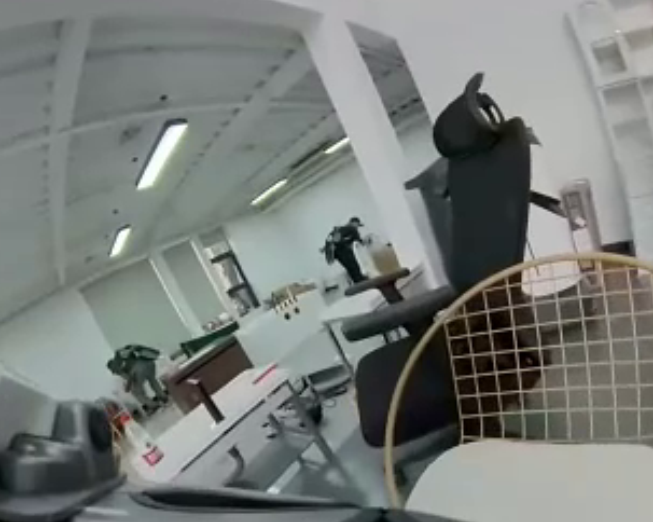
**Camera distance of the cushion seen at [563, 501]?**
About 10.5in

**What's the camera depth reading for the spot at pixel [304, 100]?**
About 153.9in

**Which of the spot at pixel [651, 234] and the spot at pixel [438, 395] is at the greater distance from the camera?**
The spot at pixel [651, 234]

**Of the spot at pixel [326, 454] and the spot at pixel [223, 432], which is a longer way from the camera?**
The spot at pixel [326, 454]

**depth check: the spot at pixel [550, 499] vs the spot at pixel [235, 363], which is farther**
The spot at pixel [235, 363]

